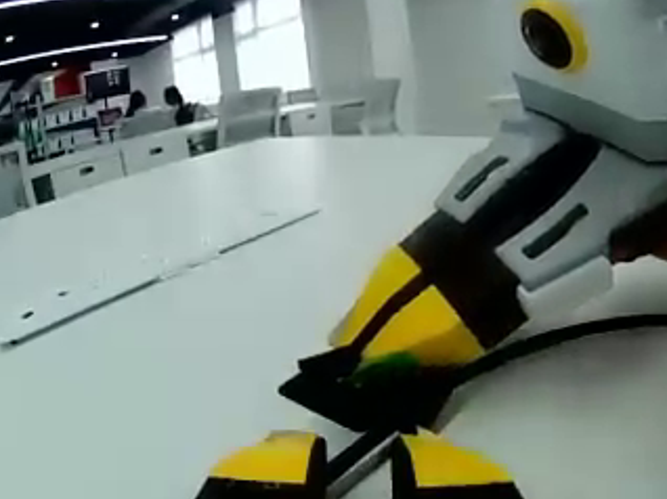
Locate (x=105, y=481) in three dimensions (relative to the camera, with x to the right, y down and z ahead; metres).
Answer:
(-0.084, 0.086, 0.132)

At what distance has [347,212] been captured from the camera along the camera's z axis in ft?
1.346

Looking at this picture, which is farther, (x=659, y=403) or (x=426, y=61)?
(x=426, y=61)

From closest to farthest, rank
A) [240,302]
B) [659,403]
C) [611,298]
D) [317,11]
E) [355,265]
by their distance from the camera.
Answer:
[659,403], [611,298], [240,302], [355,265], [317,11]

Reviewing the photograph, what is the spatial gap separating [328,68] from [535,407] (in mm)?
4757

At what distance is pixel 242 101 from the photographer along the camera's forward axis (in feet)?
8.164

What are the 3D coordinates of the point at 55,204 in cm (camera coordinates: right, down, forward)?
(-53.9, -8.0, 73.2)

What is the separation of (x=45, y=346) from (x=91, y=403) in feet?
0.278

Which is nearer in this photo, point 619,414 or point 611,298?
point 619,414

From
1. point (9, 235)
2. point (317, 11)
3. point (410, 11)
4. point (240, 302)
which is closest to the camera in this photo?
point (240, 302)

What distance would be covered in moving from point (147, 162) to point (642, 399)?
8.068 ft

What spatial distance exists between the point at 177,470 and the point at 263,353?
3.14 inches

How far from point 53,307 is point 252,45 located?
685.0cm

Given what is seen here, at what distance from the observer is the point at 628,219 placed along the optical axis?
120 millimetres

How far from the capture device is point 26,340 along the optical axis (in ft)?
0.779

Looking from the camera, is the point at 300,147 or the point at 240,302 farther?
the point at 300,147

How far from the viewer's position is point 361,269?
28.6 centimetres

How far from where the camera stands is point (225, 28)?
6.156 meters

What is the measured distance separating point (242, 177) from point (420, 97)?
17.055ft

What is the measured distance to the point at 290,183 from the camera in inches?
22.39

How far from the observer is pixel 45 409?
170 millimetres

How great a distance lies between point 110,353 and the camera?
218mm

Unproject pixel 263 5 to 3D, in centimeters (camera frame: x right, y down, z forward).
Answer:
(-109.6, -366.8, 590.0)
